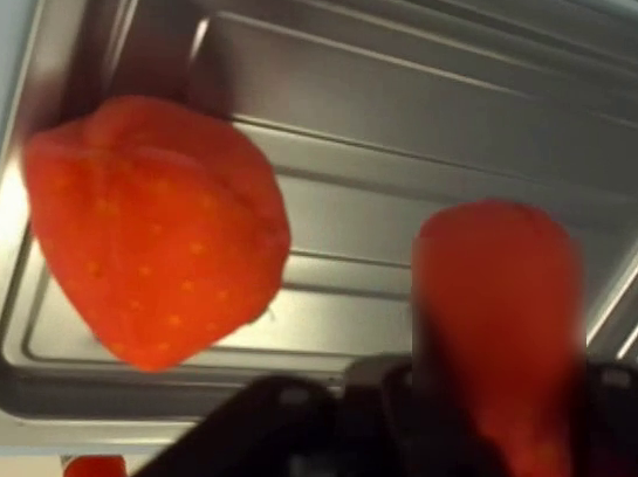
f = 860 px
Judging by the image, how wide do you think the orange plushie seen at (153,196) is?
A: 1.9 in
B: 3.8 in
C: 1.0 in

A: 1.9 in

